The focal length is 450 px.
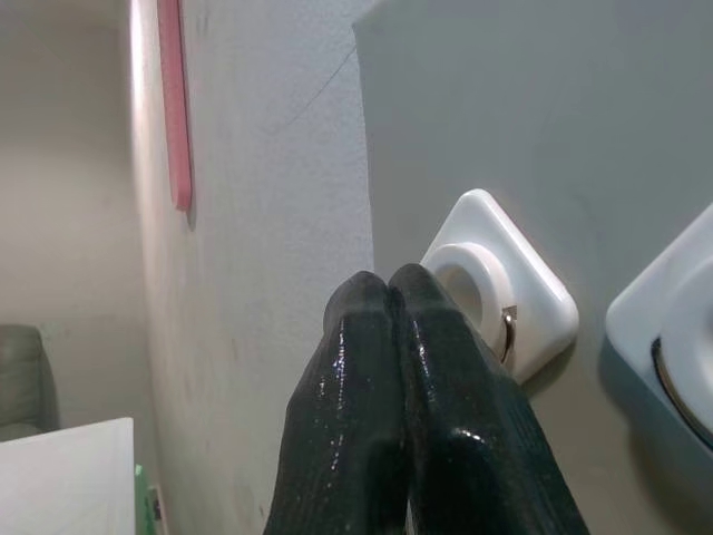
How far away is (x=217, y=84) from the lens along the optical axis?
37.2 centimetres

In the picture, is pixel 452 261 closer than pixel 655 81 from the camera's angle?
No

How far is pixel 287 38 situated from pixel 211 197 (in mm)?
247

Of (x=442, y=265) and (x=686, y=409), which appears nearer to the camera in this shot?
(x=686, y=409)

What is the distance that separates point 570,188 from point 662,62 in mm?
25

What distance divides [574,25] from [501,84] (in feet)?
0.067

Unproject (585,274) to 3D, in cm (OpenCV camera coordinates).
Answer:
(4.4, 0.2, 8.7)

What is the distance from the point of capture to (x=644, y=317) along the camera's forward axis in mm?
75

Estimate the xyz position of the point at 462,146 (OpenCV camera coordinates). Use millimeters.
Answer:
(28, -31, 119)

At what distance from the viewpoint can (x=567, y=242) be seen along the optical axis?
3.55 inches

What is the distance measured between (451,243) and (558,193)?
0.031 m

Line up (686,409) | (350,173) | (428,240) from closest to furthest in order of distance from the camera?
(686,409) < (428,240) < (350,173)

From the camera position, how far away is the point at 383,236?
16.2 centimetres

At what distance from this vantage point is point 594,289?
0.085 m

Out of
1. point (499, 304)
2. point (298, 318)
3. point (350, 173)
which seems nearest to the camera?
point (499, 304)

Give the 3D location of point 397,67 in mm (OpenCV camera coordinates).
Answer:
(14, -63, 146)

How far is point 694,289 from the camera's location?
66 millimetres

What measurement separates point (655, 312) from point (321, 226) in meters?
0.157

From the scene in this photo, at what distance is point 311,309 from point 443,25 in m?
0.146

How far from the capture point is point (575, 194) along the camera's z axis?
0.292 feet

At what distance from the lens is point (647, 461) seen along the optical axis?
7.8 cm

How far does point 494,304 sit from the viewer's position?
0.101 metres

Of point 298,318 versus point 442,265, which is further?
point 298,318
